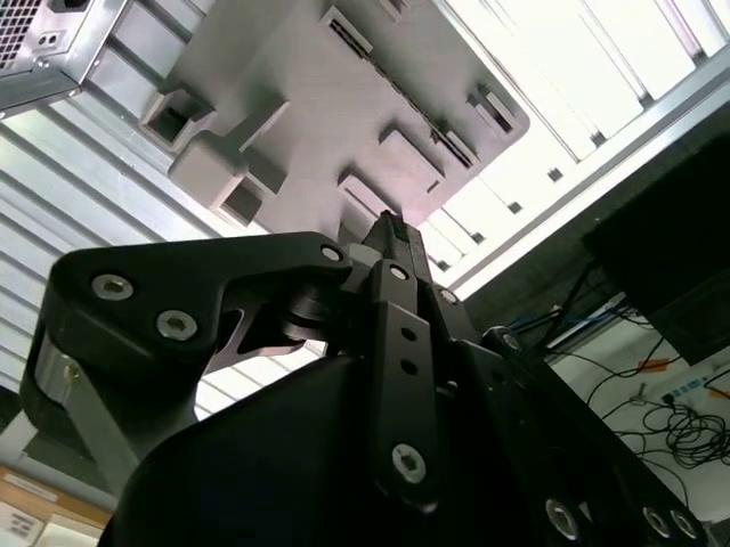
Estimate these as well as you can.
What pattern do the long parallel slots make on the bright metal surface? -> Stripes
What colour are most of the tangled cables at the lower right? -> Black
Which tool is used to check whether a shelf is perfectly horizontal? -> A spirit level
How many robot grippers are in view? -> Just one
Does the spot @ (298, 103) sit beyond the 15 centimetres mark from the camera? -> Yes.
